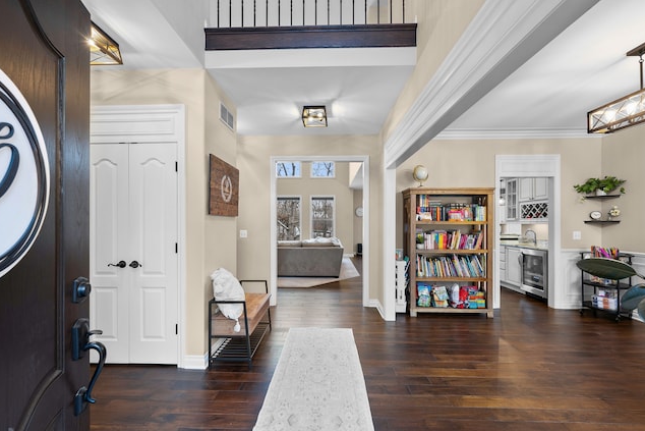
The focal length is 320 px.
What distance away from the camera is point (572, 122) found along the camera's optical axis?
176 inches

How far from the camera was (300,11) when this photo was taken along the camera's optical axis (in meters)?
4.03

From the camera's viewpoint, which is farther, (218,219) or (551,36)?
(218,219)

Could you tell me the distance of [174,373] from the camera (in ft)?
8.99

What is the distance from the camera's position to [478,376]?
268 centimetres

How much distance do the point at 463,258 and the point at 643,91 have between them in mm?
2559

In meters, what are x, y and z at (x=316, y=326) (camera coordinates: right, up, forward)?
(-0.07, -1.35, 3.87)

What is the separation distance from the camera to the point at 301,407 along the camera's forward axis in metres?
2.19

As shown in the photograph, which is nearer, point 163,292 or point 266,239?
point 163,292

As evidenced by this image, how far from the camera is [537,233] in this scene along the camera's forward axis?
20.7ft

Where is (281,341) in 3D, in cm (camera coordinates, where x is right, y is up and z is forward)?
(-44, -135, 340)

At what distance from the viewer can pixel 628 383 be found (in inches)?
102

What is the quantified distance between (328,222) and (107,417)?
9926 millimetres

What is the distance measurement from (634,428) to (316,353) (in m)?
2.30

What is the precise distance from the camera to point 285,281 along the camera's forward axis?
21.8ft

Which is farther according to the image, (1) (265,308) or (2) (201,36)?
(1) (265,308)

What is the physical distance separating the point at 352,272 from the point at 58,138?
7.47 meters

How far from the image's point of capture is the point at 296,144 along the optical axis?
4.93 m

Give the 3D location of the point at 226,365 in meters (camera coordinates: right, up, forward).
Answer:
(-0.88, -1.37, 2.90)

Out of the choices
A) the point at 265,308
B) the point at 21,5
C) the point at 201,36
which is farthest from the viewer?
the point at 265,308

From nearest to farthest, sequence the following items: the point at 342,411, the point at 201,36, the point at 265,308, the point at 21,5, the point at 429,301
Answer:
the point at 21,5
the point at 342,411
the point at 201,36
the point at 265,308
the point at 429,301

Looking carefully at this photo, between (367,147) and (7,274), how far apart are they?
4.59 meters

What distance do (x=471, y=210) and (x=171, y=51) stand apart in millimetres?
4013
